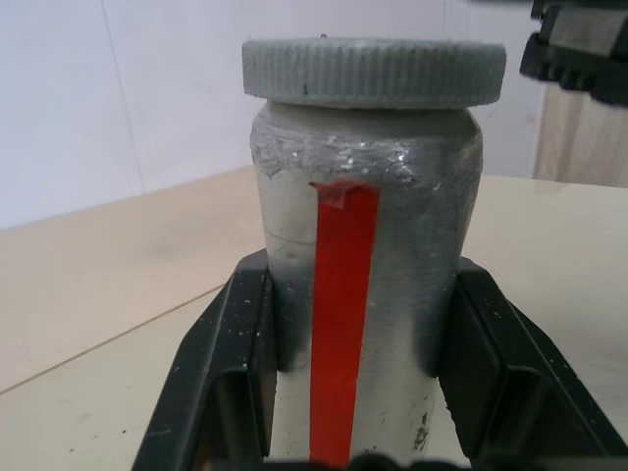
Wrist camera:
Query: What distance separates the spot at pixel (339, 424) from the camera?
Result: About 7.6 centimetres
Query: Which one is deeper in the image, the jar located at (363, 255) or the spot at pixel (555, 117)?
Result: The spot at pixel (555, 117)
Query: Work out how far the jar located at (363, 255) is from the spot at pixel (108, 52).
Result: About 64.2 centimetres
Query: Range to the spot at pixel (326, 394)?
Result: About 7.4 centimetres
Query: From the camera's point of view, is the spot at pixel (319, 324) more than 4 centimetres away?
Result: Yes
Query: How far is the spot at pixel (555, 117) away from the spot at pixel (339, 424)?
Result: About 89.7 centimetres
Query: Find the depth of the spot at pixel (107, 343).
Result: About 26.5 centimetres
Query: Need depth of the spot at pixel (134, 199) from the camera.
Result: About 61.9 centimetres
